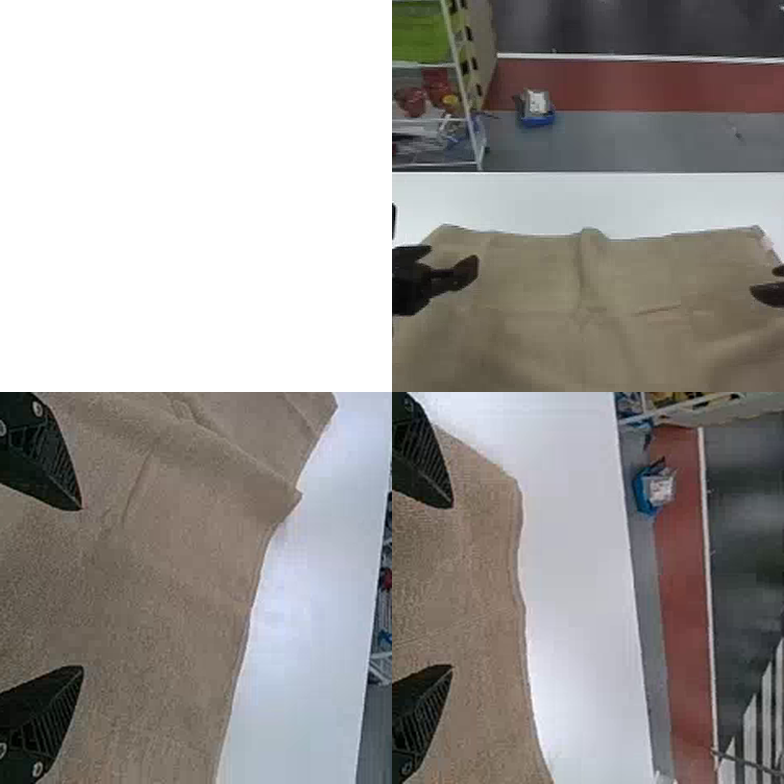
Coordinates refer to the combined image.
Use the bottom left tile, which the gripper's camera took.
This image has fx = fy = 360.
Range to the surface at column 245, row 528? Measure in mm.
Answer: 396
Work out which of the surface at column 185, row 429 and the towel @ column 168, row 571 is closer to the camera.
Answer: towel @ column 168, row 571
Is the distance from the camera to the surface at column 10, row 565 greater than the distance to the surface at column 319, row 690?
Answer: No
